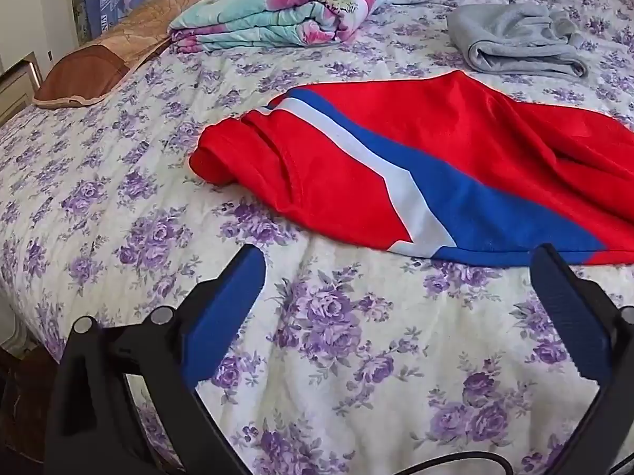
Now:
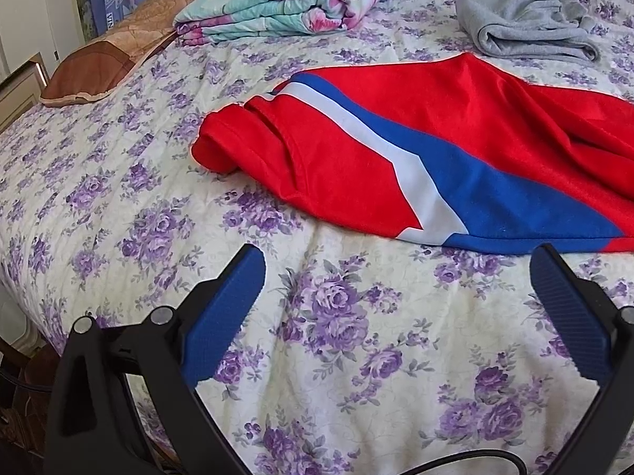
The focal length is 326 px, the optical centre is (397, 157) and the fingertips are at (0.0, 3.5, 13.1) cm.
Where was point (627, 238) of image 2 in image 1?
[609, 251]
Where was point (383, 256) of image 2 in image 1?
[375, 267]
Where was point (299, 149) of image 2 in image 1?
[294, 163]
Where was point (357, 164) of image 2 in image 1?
[350, 178]
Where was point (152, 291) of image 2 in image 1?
[151, 298]
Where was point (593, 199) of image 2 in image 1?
[577, 214]
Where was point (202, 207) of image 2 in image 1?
[200, 217]
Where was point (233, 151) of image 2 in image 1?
[230, 163]
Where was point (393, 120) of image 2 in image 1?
[385, 136]
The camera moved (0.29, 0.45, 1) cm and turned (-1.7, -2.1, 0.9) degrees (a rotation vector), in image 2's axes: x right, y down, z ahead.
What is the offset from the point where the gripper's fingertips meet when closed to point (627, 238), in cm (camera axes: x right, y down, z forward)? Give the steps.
Match in image 1: (609, 251)
Lens distortion: too large to triangulate
Estimated depth ≈ 18.4 cm
Right of the camera ≈ 16.4 cm
Down from the camera ≈ 5.7 cm
Offset = (right, down, depth) - fingertips = (16.4, 5.7, 18.4) - (0.0, 3.5, 13.1) = (16.4, 2.2, 5.3) cm
Would closing now pinch that exact spot? no
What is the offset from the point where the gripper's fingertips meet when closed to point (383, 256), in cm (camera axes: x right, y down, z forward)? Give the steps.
Match in image 1: (375, 267)
Lens distortion: small
Corrected for the turn = (375, 267) rotated by (1.7, 2.1, -0.9) degrees = (389, 256)
Disparity in x = 389 - 383 = 6 px, too small to triangulate
Estimated depth ≈ 20.7 cm
Right of the camera ≈ -0.9 cm
Down from the camera ≈ 6.5 cm
Offset = (right, down, depth) - fingertips = (-0.9, 6.5, 20.7) - (0.0, 3.5, 13.1) = (-0.9, 3.0, 7.6) cm
Would closing now pinch that exact spot? no
